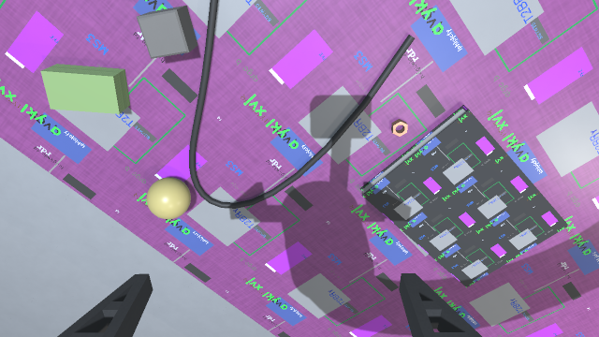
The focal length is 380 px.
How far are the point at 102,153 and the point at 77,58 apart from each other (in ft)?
0.29

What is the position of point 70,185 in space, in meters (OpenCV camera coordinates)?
(-0.228, 0.017, 0.376)

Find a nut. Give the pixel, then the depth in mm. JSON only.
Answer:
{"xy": [401, 130], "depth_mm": 342}

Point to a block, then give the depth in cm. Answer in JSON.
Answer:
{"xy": [86, 88], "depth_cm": 30.4}

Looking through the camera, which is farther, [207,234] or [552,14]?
[207,234]

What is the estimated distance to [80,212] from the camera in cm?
113.3

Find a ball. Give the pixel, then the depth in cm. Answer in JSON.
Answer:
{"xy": [168, 197], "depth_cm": 34.0}

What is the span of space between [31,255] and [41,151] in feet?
3.61

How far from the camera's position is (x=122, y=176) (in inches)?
14.57

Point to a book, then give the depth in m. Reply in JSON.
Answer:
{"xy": [463, 199], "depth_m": 0.366}

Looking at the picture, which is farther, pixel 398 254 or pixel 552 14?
pixel 398 254

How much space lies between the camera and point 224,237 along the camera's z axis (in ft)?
1.33

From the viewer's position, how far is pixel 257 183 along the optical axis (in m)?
0.37

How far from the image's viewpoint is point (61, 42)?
30.8cm

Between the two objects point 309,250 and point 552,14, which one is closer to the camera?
point 552,14

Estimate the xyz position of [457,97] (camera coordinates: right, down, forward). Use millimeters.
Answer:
(138, -62, 330)

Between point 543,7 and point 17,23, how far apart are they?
41.6 centimetres

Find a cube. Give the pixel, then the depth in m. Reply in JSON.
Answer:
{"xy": [168, 32], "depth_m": 0.275}

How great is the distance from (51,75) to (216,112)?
0.13m

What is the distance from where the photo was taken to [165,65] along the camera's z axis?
1.040ft

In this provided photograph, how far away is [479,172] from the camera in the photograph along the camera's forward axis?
351 millimetres

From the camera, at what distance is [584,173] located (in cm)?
36.6
